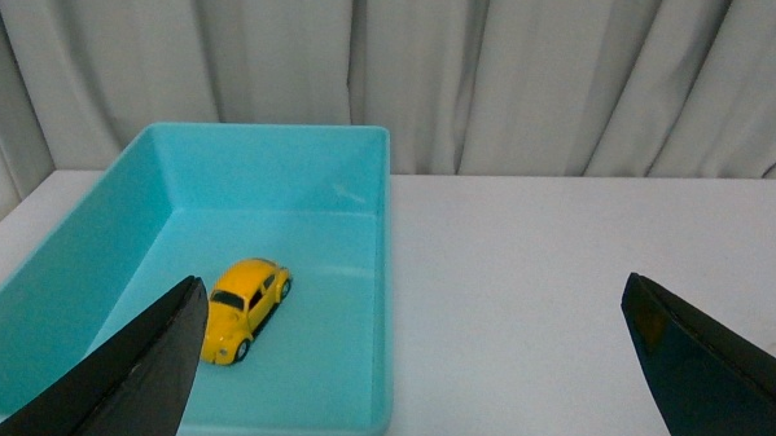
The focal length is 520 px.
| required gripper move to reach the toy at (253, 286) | left 0.086 m, then down 0.190 m, then forward 0.205 m |
